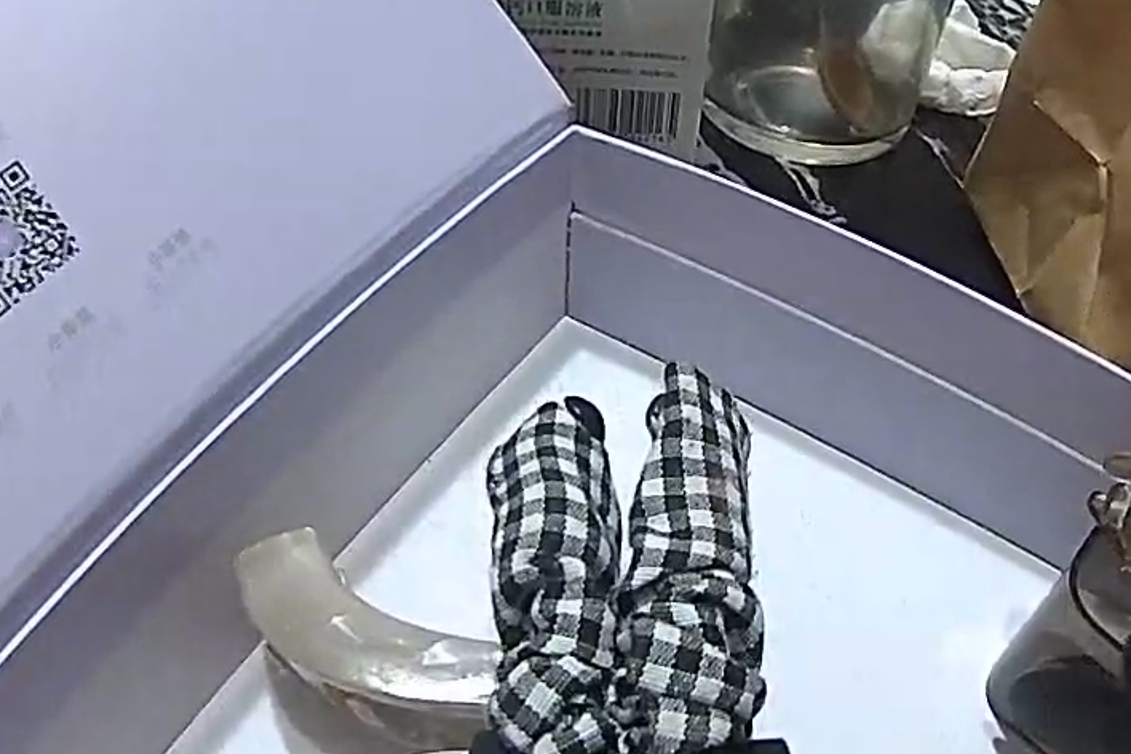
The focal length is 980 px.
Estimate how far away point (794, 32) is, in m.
0.258
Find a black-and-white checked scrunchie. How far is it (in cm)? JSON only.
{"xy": [625, 706], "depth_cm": 11.2}
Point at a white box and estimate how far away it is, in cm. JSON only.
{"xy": [786, 262], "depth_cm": 19.2}
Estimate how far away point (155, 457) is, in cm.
13.9
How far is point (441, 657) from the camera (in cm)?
14.9
